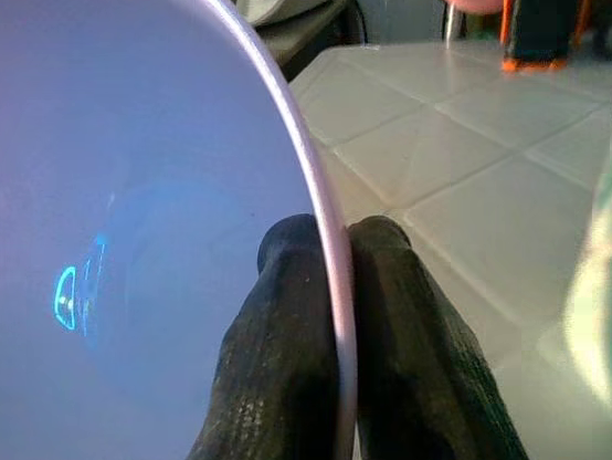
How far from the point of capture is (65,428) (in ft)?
0.427

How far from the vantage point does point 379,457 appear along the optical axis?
0.062 metres

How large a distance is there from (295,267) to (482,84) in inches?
17.70

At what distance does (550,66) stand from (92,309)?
444mm

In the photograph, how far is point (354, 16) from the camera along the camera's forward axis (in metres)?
0.761

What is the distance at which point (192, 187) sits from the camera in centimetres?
12.6

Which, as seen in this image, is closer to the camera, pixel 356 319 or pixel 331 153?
pixel 356 319

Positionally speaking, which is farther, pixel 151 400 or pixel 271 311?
pixel 151 400

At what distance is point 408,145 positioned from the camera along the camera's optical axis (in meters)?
0.365

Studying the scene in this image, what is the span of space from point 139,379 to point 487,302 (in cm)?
15.9

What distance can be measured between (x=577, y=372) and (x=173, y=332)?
15.4cm

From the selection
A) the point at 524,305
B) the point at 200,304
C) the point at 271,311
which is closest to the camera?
the point at 271,311

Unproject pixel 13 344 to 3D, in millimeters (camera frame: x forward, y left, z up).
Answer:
(138, 90, -35)

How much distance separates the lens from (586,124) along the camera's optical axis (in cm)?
34.1

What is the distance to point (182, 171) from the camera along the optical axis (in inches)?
4.94

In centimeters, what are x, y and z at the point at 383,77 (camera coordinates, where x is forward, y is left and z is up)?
(51.8, -9.1, 17.8)

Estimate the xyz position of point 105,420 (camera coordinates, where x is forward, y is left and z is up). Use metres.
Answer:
(0.130, 0.058, -0.055)

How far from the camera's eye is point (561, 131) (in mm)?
340

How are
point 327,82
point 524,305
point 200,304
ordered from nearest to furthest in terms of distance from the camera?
point 200,304 < point 524,305 < point 327,82

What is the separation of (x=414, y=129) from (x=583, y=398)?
268 millimetres

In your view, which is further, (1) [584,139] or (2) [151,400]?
(1) [584,139]

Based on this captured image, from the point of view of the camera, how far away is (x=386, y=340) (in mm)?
61
